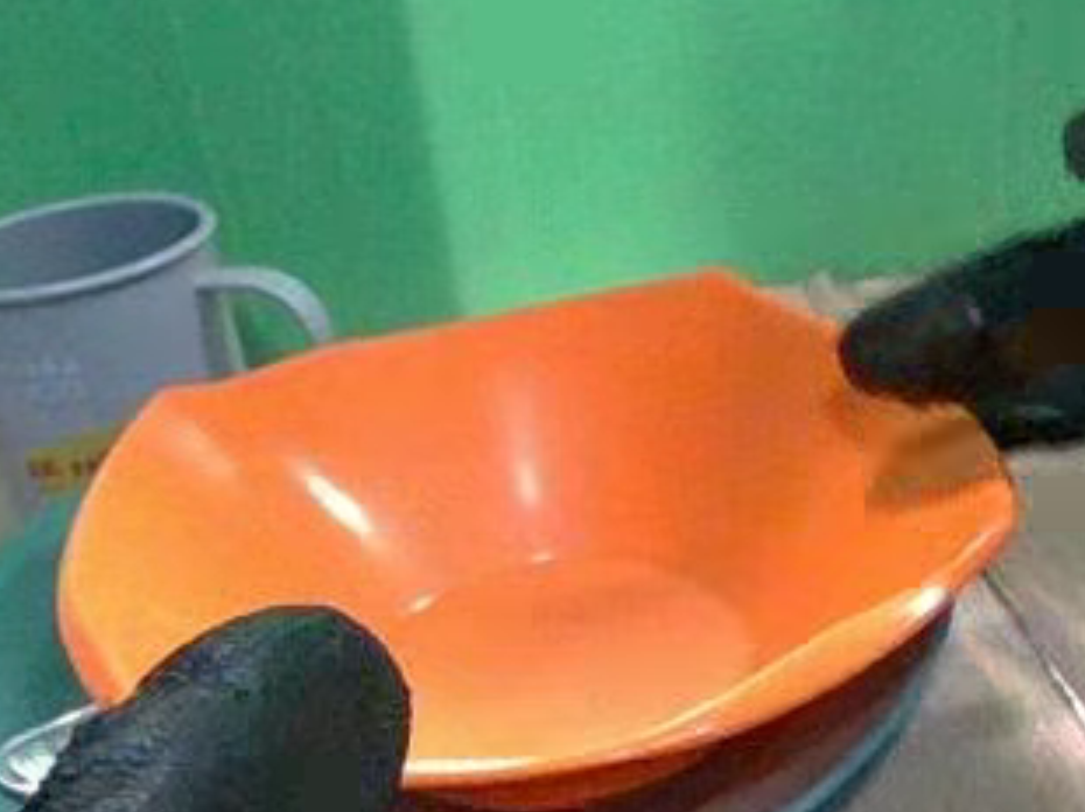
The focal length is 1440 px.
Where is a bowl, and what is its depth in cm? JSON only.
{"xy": [621, 519], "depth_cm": 36.7}
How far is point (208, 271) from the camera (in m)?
0.408
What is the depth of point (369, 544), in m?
0.354
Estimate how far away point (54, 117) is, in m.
0.461
